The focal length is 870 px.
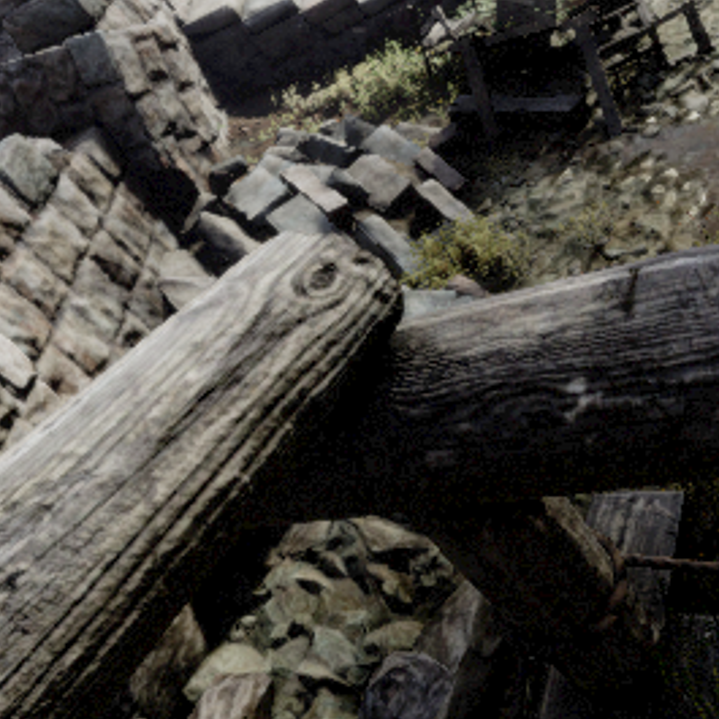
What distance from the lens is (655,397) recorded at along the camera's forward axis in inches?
69.2

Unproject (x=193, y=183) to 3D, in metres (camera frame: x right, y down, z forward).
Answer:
(-1.51, -1.73, 8.73)

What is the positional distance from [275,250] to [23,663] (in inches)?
39.0

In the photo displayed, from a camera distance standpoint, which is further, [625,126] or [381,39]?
[381,39]

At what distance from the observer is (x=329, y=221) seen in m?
7.80

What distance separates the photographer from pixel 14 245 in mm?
6441

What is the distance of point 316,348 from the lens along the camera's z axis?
6.25 ft

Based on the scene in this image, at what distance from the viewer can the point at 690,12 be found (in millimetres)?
7449

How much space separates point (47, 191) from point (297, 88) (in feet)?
18.8

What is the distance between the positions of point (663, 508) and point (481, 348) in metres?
2.66

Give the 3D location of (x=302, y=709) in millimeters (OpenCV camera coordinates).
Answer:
(-214, 1665, 4634)

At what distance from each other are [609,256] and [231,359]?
498 cm

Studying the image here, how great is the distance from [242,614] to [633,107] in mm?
5463

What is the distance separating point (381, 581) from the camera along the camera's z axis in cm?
495

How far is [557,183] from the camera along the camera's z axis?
7.46 meters

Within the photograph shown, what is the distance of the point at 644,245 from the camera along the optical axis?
6.10 m

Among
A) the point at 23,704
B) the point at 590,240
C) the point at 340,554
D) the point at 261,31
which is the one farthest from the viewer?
the point at 261,31

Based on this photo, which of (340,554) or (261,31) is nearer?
(340,554)

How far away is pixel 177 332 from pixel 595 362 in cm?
85

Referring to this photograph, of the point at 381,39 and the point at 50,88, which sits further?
the point at 381,39

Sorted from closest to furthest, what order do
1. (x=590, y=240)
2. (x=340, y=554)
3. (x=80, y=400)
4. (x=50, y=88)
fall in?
(x=80, y=400) < (x=340, y=554) < (x=590, y=240) < (x=50, y=88)

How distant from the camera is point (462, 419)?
2040 millimetres

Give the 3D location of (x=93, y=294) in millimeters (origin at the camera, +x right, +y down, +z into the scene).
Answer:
(-1872, -528, 6992)
